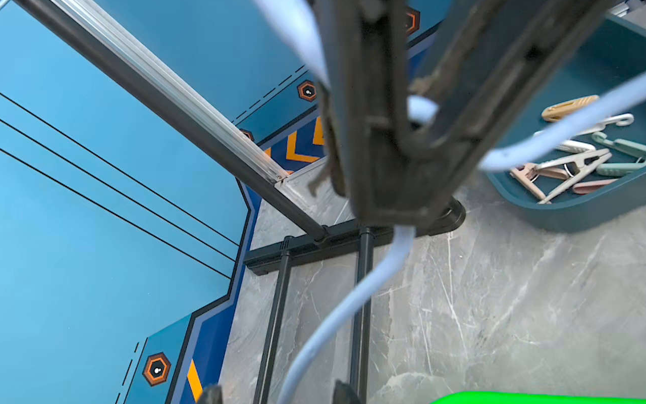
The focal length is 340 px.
Let me know whether the surface at 215,363 is farther from the camera than 30 inches. (yes/no)

no

Let me know whether the surface at 604,371 is farther from the camera than 5 inches. (yes/no)

yes

Let me know whether the surface at 317,302 is farther from the camera than 40 inches. (yes/no)

no

Let me know whether the surface at 277,276 is farther from the camera than 40 inches. (yes/no)

no

Let me know whether the surface at 73,101 is farther from the camera than 41 inches. (yes/no)

no

